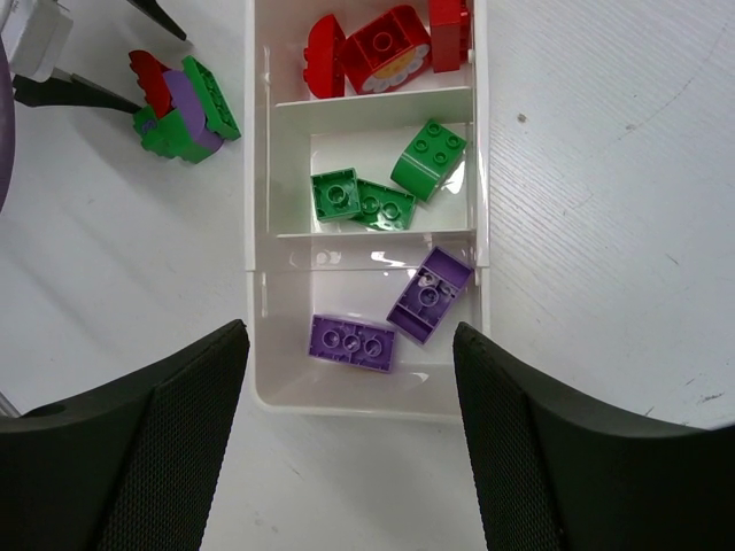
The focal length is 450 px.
Question: Picture-wise, does getting the purple half-round brick located at (185, 98) to the white tray located at (307, 266) require moving it down or up?
Answer: Down

Question: Is the white tray located at (307, 266) located right of the jaws in this frame? Answer yes or no.
Answer: No

Question: Considering the location of the purple half-round brick located at (185, 98), what displacement along the camera's left/right, up/down and forward/back would the green square brick located at (432, 155) need to reach it?
Answer: 18.8 cm to the left, then 5.7 cm up, then 4.1 cm forward

